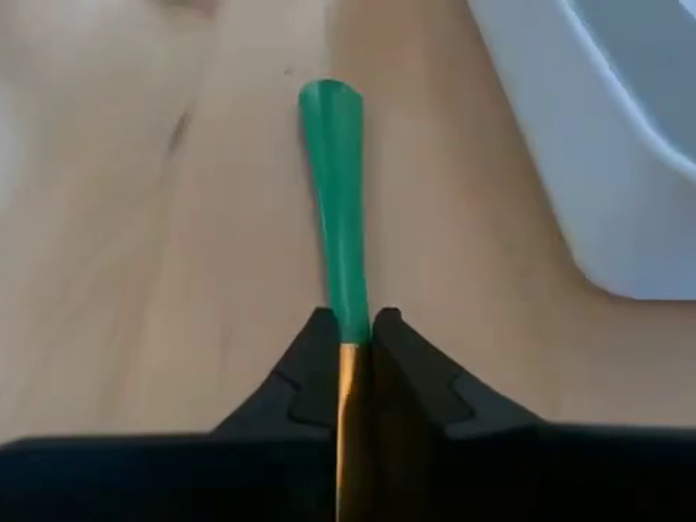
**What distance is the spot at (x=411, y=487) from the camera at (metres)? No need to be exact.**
0.07 m

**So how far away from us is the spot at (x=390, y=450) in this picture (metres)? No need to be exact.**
0.08 m

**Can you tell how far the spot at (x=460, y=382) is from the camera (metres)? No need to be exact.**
0.07 m

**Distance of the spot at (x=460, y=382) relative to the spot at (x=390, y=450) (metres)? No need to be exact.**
0.02 m

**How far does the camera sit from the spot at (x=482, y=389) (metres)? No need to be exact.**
0.07 m

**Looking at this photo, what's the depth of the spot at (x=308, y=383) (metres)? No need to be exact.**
0.07 m

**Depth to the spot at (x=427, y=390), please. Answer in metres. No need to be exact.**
0.07 m

